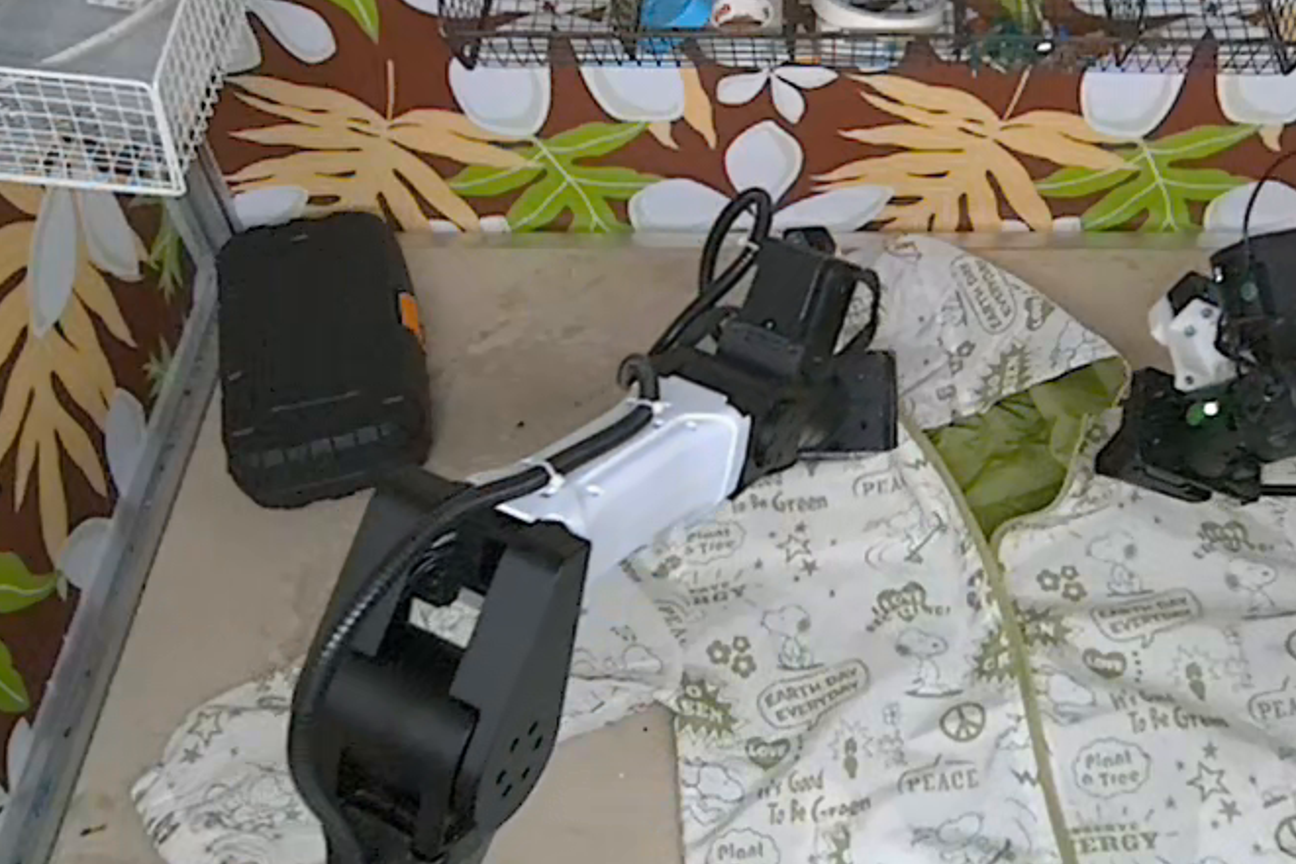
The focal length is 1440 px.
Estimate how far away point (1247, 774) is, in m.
0.920
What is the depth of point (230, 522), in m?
1.050
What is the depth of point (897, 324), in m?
1.128
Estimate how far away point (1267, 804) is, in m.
0.908
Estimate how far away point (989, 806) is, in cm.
91.0
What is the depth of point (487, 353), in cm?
116.0
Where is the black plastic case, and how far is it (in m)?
(318, 318), 1.106 m
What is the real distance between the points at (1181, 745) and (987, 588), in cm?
16.4
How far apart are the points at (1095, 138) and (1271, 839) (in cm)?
57.4
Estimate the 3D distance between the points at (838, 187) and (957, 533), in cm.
36.4
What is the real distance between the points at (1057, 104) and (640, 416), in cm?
60.4
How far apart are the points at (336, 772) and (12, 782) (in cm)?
53.9
